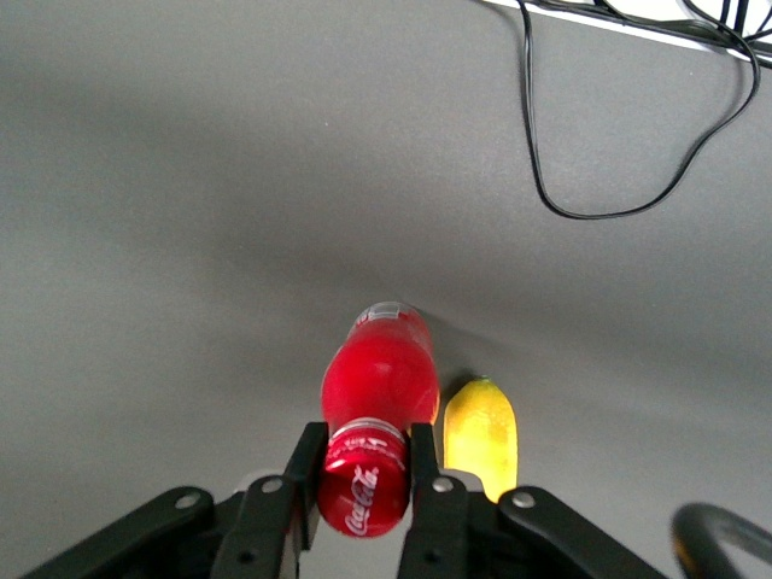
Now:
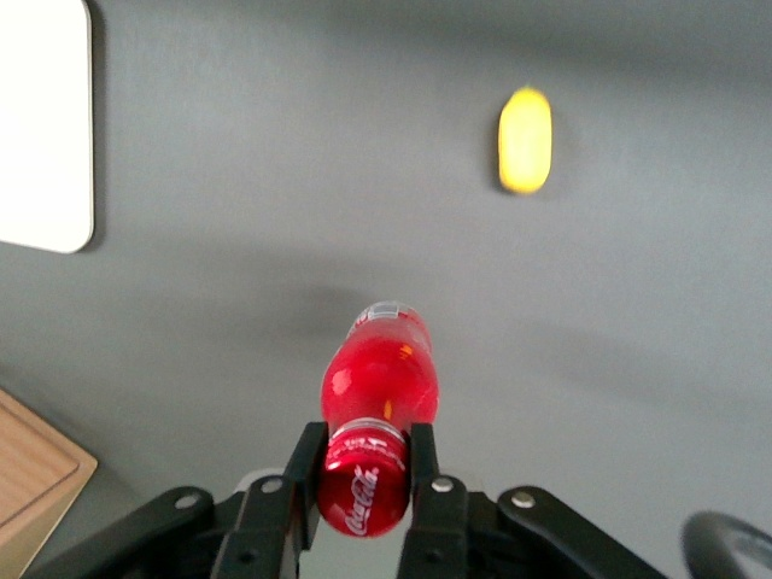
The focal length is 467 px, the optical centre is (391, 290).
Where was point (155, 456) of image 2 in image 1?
out of view
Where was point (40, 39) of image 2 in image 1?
out of view
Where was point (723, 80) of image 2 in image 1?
[736, 372]
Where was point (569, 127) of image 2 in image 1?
[542, 418]
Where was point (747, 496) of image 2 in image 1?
out of view
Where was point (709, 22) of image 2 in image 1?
[717, 302]
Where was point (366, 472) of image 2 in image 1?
moved
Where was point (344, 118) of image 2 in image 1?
[230, 389]
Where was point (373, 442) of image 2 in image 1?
moved
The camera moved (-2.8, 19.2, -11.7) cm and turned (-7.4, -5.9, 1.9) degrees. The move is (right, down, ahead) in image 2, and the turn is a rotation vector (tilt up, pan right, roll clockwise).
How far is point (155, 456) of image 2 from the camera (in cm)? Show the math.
In image 1: out of view, so can't triangulate
Depth by eye ~ 56.1 cm
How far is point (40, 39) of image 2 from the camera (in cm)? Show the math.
In image 1: out of view, so can't triangulate
Depth by eye ~ 45.2 cm
